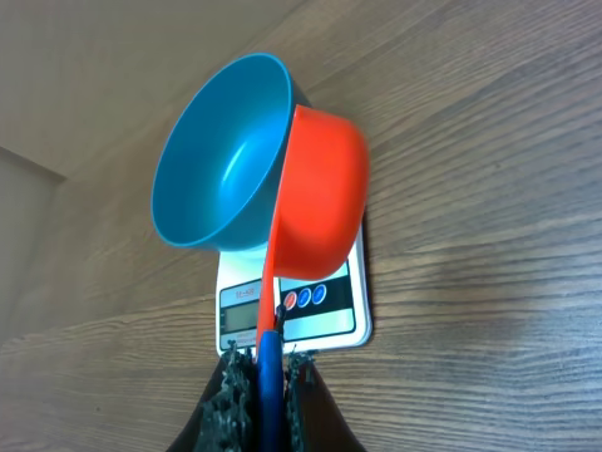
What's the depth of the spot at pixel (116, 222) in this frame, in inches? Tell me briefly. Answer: The spot at pixel (116, 222) sits 25.8 inches from the camera.
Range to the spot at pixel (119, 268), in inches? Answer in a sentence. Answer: The z-distance from the camera to the spot at pixel (119, 268) is 22.9 inches.
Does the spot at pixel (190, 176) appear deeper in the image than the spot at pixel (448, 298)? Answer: yep
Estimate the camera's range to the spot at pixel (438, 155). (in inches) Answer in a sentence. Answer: The distance from the camera to the spot at pixel (438, 155) is 12.1 inches.
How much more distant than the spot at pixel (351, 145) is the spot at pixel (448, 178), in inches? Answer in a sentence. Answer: From the viewpoint, the spot at pixel (448, 178) is farther than the spot at pixel (351, 145) by approximately 6.5 inches.
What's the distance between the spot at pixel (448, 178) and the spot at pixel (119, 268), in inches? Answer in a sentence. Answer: The direct distance between the spot at pixel (448, 178) and the spot at pixel (119, 268) works out to 18.8 inches.
